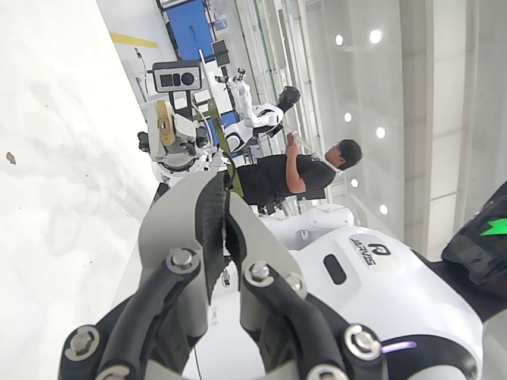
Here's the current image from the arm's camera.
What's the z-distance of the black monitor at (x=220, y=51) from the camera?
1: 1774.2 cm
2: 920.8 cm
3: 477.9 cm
3
